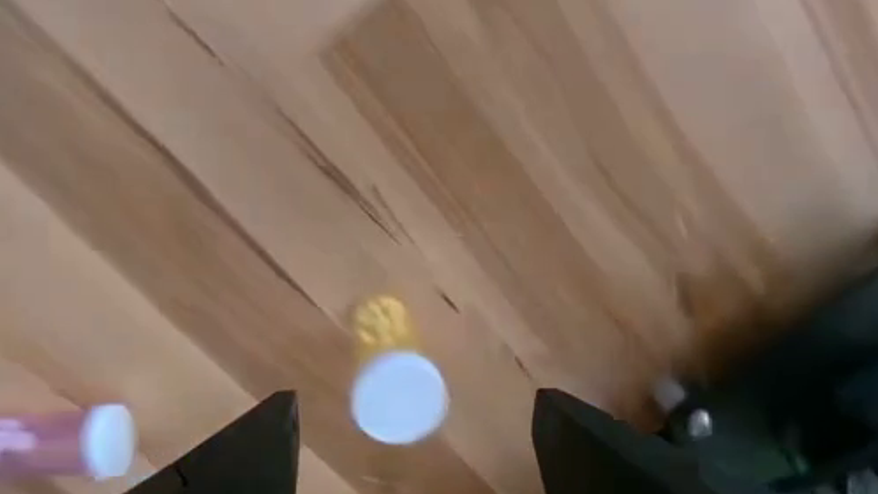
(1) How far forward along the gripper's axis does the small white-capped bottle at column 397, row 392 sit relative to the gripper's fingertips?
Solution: About 45 millimeters.
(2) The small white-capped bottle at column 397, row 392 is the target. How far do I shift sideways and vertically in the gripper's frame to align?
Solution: Move 3 millimeters to the left and 20 millimeters down.
